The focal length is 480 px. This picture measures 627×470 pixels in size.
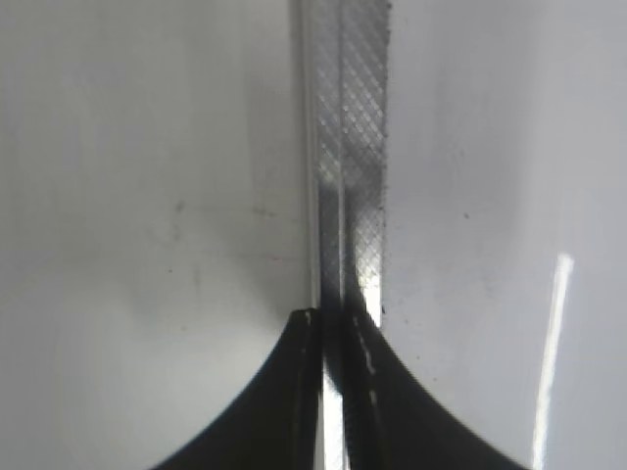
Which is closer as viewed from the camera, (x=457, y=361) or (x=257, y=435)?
(x=257, y=435)

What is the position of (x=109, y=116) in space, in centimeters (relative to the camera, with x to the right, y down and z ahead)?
(-4.2, -2.1, 9.7)

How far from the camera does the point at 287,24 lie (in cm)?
9.7

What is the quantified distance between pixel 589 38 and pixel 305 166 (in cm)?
6.3

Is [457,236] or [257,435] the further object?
[457,236]

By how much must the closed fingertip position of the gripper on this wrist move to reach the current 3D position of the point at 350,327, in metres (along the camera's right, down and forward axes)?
(0.005, -0.009, -0.015)

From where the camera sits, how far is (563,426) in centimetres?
12.6

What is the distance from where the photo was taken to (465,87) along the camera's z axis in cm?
10.0

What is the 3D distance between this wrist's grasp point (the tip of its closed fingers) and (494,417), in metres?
0.046

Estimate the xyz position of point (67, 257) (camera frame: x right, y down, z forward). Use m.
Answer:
(-0.055, 0.008, 0.107)

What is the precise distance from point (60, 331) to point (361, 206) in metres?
0.075

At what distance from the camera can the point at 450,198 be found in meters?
0.106

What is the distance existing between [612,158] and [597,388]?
2.32 inches

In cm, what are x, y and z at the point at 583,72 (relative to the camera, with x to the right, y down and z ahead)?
(5.4, -3.0, 9.9)

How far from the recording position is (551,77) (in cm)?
9.9

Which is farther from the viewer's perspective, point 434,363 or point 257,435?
point 434,363

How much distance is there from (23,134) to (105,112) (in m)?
0.017

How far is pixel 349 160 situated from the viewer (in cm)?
10.5

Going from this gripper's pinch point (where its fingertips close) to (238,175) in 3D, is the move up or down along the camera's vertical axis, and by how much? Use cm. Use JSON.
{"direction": "up", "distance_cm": 4.2}

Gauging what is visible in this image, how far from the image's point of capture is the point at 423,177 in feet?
0.346

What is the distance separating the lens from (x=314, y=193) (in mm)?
107

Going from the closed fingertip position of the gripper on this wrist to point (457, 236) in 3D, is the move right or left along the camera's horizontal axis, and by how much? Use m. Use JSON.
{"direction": "right", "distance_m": 0.030}

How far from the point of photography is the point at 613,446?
0.129 m

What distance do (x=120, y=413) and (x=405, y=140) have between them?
9.4 centimetres

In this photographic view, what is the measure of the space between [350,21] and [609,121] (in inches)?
2.31
